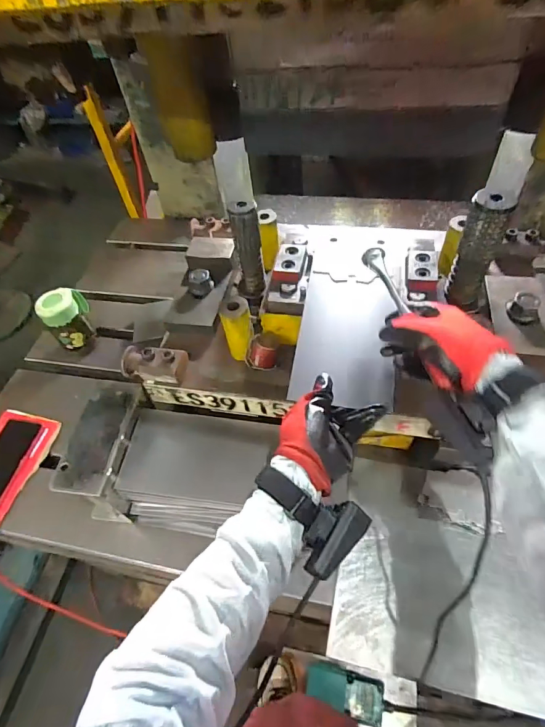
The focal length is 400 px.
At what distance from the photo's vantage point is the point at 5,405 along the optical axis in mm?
751

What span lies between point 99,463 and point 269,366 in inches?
10.16

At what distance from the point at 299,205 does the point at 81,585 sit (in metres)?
1.631

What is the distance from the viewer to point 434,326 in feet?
1.277

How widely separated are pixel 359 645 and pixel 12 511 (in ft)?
1.788

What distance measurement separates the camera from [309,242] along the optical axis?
609mm

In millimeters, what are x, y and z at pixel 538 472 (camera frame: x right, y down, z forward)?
(193, 79, 291)

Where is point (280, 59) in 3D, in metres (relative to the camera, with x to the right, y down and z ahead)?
(0.006, -0.239, 0.317)

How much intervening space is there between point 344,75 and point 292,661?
4.392ft

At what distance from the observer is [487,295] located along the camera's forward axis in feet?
1.953

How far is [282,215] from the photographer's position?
1322mm

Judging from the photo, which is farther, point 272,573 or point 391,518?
point 391,518

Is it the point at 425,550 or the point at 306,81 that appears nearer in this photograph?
the point at 306,81

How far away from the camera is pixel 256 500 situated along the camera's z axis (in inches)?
14.62

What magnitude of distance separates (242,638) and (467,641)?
33.1 centimetres

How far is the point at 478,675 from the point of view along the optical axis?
0.462 meters

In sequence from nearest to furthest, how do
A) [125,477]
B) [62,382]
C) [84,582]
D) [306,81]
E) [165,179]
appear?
1. [306,81]
2. [125,477]
3. [62,382]
4. [165,179]
5. [84,582]

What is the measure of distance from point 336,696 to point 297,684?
0.142 metres

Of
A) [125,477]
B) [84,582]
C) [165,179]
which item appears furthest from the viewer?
[84,582]

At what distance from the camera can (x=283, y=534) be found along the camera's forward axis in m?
0.347

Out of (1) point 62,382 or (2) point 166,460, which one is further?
(1) point 62,382

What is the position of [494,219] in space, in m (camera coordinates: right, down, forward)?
(0.250, -0.162, 0.453)

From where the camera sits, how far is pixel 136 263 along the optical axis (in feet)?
3.084
